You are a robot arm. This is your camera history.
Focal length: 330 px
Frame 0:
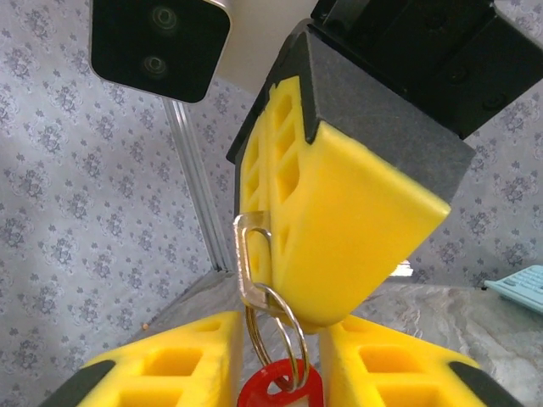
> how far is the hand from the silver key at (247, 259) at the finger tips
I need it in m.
0.027
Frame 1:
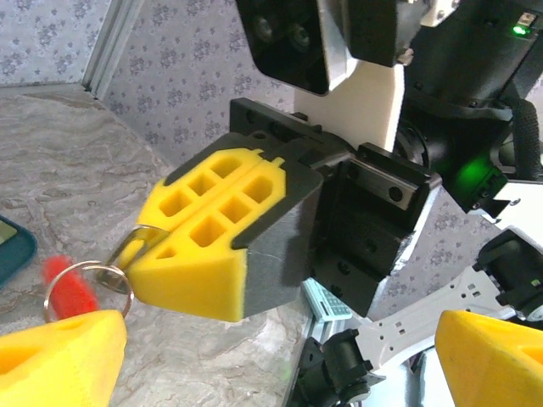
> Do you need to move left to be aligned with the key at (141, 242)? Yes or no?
yes
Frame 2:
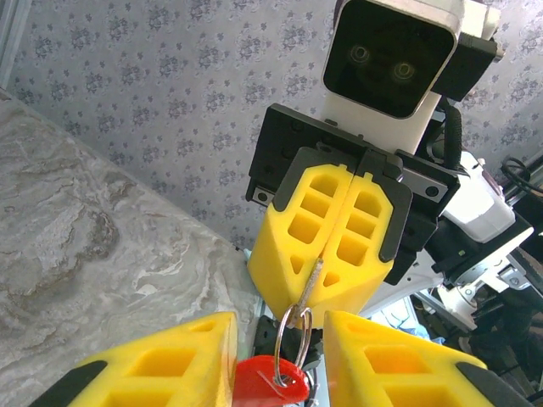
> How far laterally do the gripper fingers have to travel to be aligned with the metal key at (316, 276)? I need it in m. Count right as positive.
0.012
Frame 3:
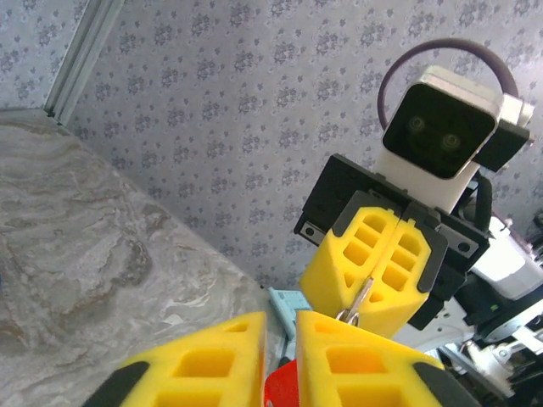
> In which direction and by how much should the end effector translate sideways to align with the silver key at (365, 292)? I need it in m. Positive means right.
0.034
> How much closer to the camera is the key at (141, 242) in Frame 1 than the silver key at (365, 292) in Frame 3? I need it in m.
0.024
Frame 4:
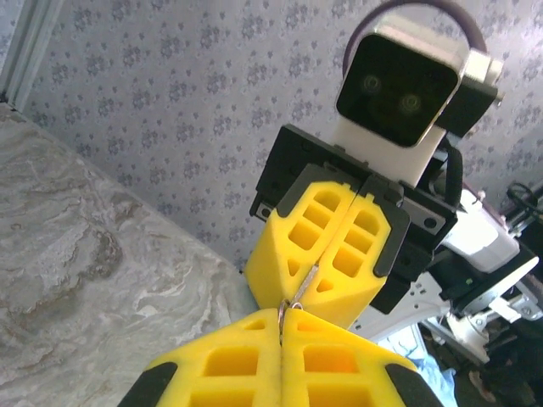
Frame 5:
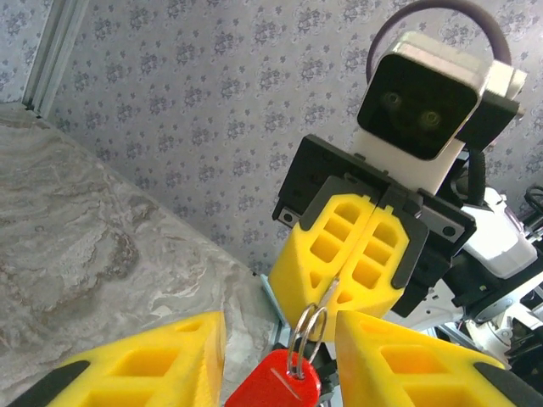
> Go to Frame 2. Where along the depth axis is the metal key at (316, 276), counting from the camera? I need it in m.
0.111
